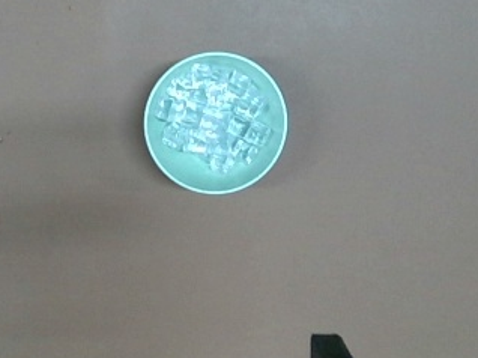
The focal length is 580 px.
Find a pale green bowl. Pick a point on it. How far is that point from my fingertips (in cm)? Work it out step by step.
Where the fingertips would meet: at (139, 346), depth ≈ 16.4 cm
Pale green bowl: at (185, 169), depth ≈ 57.1 cm
Ahead = object depth − fingertip depth = 57.1 − 16.4 = 40.7 cm
Right of the fingertips ≈ 1.9 cm
Down from the fingertips ≈ -2.6 cm
Total distance = √(ahead² + right² + down²) = √(40.7² + 1.9² + (-2.6)²) = 40.8 cm
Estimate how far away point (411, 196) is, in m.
0.607
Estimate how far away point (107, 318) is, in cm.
63.0
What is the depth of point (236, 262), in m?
0.620
